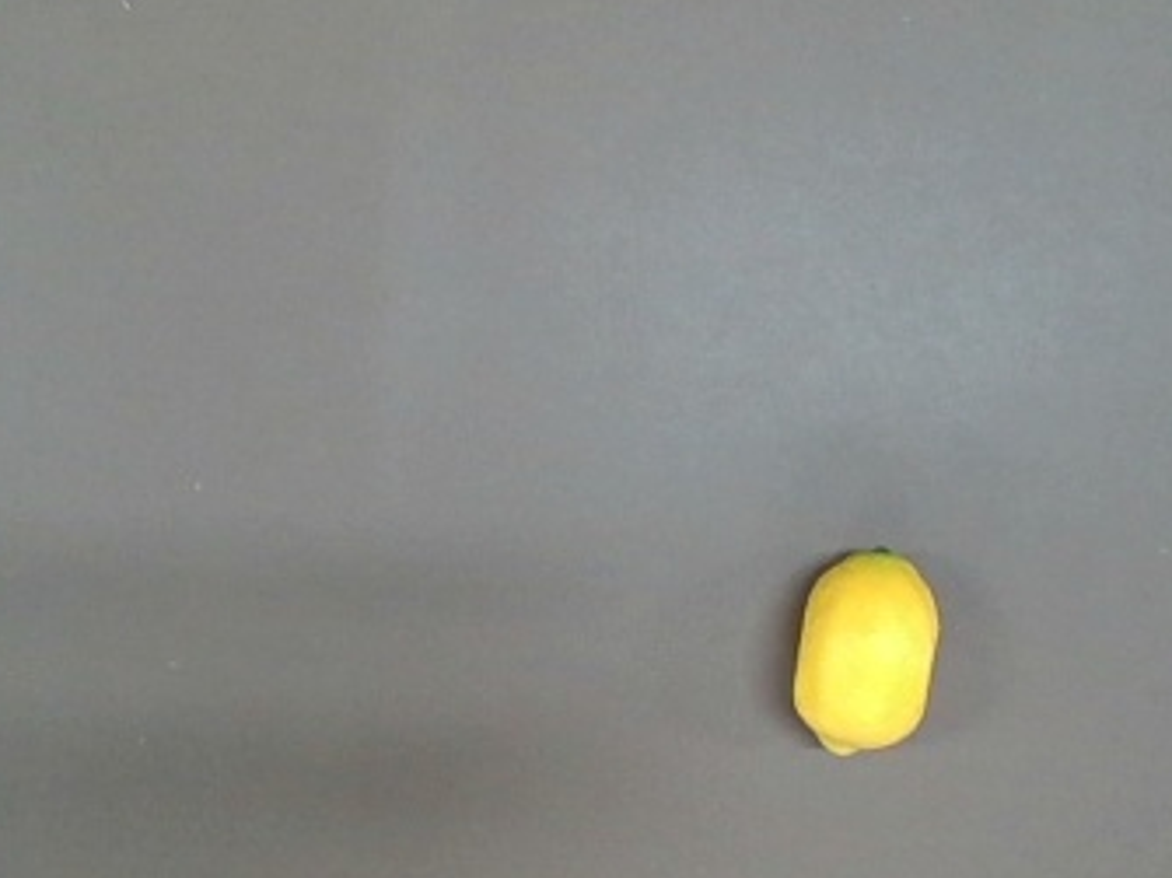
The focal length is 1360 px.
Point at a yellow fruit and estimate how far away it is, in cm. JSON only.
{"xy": [869, 620], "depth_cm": 56.9}
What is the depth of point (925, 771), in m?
0.632
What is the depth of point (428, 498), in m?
0.614
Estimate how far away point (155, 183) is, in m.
0.597
